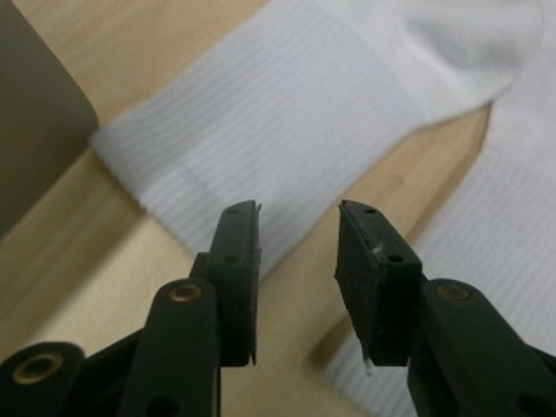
- Find the depth of pixel (297, 68). Tell me briefly.
- Maybe 141 millimeters.
- Find the distance between pixel (198, 268) and the camera. Answer in a sentence.
- Its depth is about 76 millimeters.
- what depth is pixel (483, 66) at
Tell me briefly.
- Approximately 151 millimeters.
